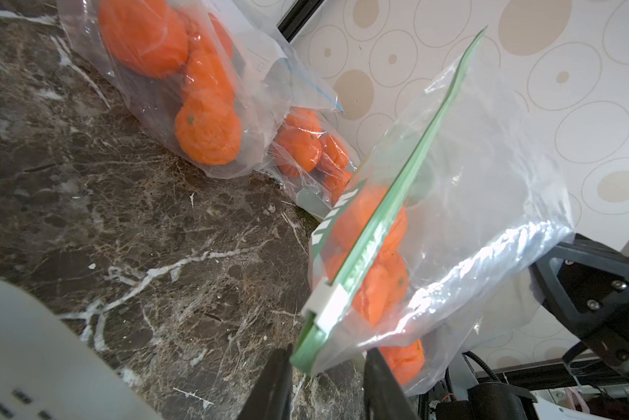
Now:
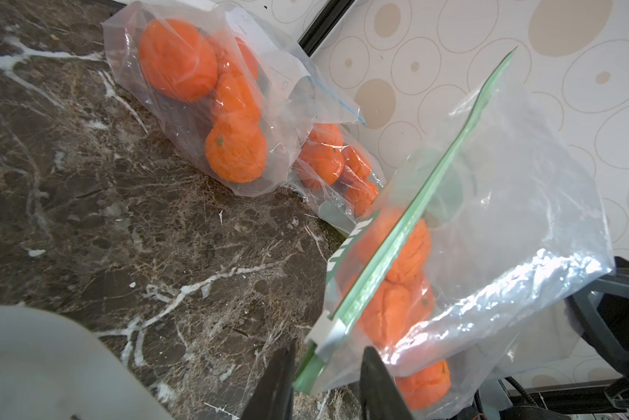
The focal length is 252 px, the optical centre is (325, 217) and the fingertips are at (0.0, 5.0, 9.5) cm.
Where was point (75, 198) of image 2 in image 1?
[23, 171]
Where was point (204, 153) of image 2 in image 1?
[173, 132]
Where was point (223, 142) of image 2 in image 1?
[194, 121]
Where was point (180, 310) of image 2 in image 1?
[147, 293]
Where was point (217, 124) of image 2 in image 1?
[188, 101]
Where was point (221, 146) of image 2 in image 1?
[192, 124]
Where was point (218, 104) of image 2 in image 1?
[188, 79]
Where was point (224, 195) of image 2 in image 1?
[196, 178]
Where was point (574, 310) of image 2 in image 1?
[537, 278]
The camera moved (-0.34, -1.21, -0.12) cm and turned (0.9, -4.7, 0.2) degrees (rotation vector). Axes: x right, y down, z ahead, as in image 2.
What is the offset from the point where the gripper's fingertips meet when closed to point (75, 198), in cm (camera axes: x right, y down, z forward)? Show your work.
Same point in image 1: (23, 171)
Lens distortion: small, but non-square pixels can throw off triangulation
Depth ≈ 19.0 cm
Right of the camera = (x − centre x) × depth / focal length = (75 − 325) × 19.0 / 252 = -18.8 cm
Down from the camera = (y − centre y) × depth / focal length = (198 − 217) × 19.0 / 252 = -1.4 cm
From the fingertips = (right, down, depth) − fingertips = (-18.8, -1.4, 19.0) − (0.0, 5.0, 9.5) = (-18.8, -6.4, 9.5) cm
Would closing now pinch that exact spot? no
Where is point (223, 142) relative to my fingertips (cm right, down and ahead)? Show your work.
Same point in image 1: (194, 121)
Lens distortion: small, but non-square pixels can throw off triangulation
Depth ≈ 25.8 cm
Right of the camera ≈ -10.5 cm
Down from the camera ≈ -7.2 cm
From the fingertips = (right, down, depth) − fingertips = (-10.5, -7.2, 25.8) − (0.0, 5.0, 9.5) = (-10.5, -12.2, 16.3) cm
Would closing now pinch that exact spot? no
